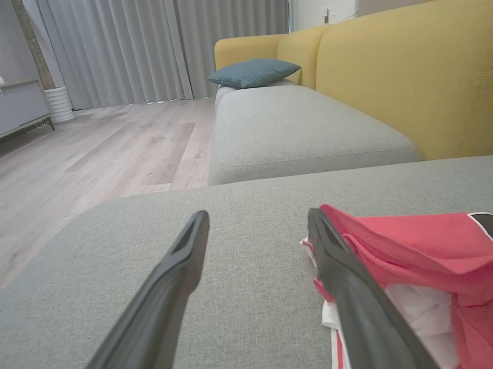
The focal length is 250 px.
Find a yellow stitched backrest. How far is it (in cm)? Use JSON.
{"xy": [442, 76], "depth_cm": 60.7}
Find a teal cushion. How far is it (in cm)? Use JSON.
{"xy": [253, 72], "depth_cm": 159.0}
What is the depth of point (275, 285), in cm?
24.3
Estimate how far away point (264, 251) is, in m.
0.282
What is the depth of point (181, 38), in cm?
321.9
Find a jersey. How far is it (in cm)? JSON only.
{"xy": [442, 246], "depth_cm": 19.8}
